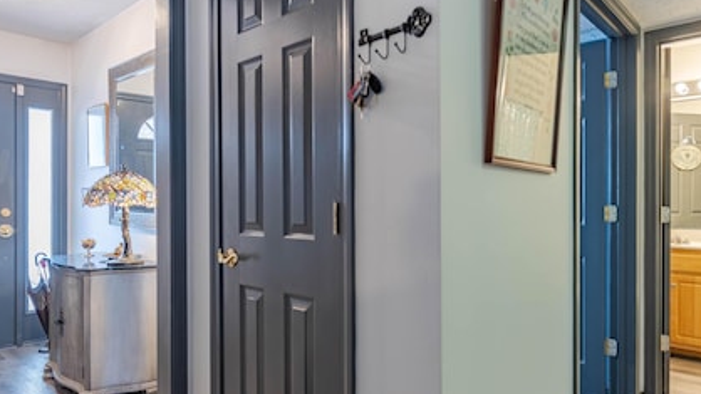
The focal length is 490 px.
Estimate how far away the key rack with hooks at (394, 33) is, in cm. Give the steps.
Edges: (356, 52), (433, 20)
Actual span ~ 22.5 cm
Apparent span = sqrt((433 - 356)**2 + (52 - 20)**2) = 83 px
Depth = focal length * actual span / apparent span = 490 * 22.5 / 83 = 132.8 cm
